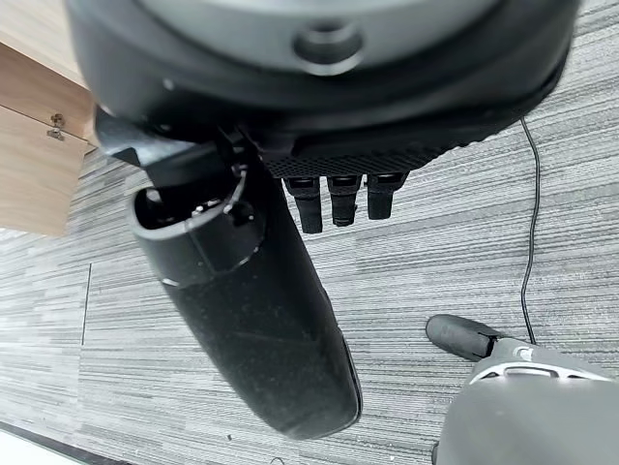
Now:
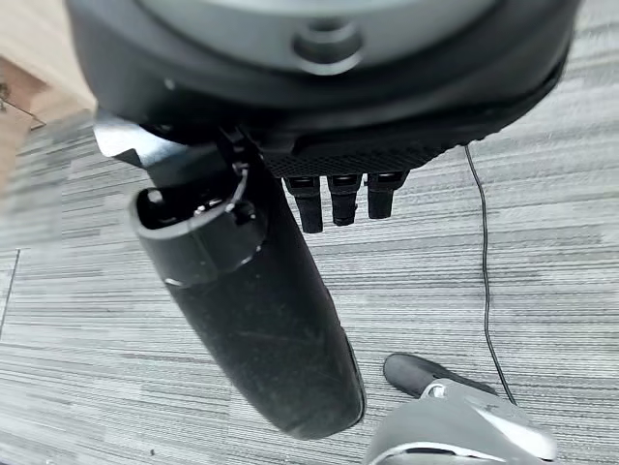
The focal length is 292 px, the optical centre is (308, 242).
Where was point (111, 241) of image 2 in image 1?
hidden
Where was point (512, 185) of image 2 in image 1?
[574, 141]
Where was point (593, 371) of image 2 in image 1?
out of view
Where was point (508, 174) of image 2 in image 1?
[568, 130]
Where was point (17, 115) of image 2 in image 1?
[74, 142]
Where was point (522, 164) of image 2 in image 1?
[585, 115]
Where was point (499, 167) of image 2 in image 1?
[558, 123]
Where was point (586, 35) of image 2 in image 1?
out of view
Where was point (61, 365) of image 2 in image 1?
[139, 363]
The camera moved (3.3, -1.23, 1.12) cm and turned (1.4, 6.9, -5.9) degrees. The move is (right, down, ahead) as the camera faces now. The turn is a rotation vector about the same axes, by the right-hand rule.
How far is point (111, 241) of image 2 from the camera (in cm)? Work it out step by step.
Match in image 1: hidden, so can't triangulate
Depth ≈ 98.5 cm
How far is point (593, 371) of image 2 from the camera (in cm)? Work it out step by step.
Match in image 1: out of view, so can't triangulate
Depth ≈ 47.8 cm
